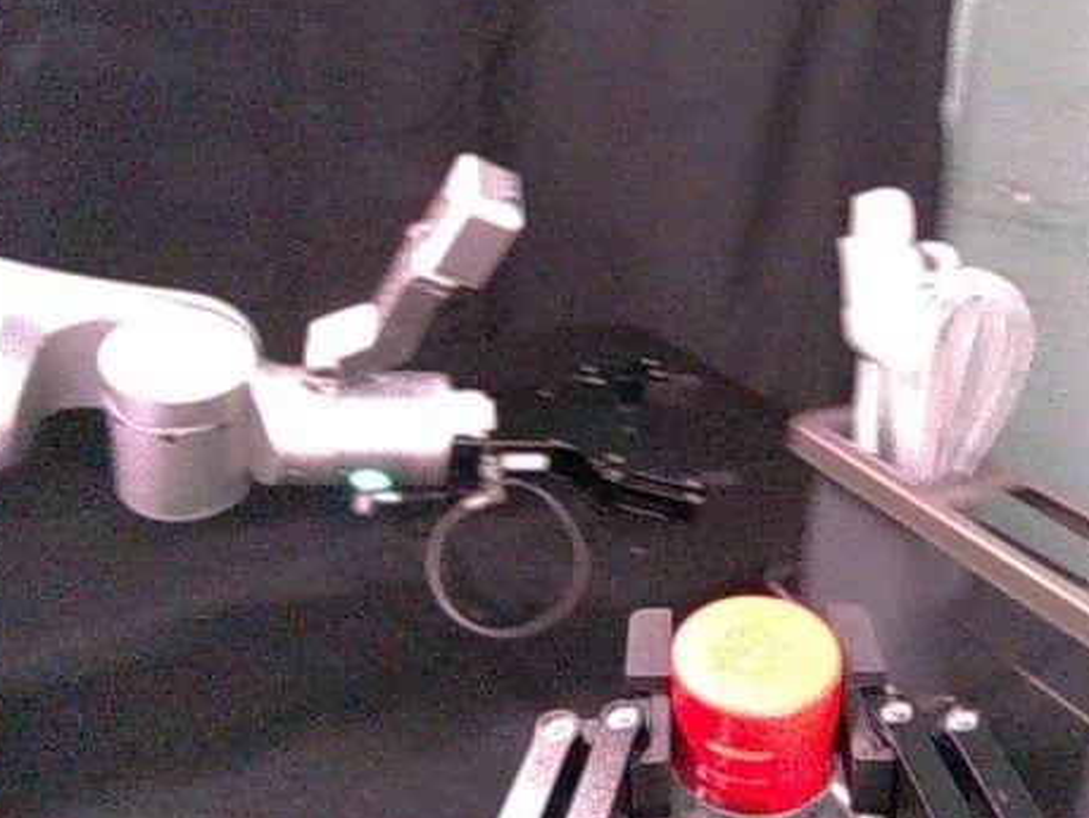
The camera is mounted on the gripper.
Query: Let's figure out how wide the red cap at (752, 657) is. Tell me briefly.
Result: Probably around 2.6cm.
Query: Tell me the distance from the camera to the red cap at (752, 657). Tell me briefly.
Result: Estimated at 15.1cm.
